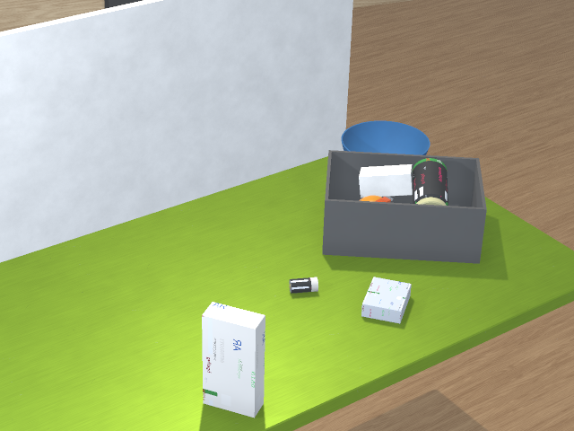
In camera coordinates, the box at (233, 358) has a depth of 6.0 feet.
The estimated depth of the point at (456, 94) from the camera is 15.1 feet.
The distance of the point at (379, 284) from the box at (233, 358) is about 1.4 feet.
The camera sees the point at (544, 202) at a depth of 12.8 feet.
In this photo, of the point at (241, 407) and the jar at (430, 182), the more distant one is the jar at (430, 182).
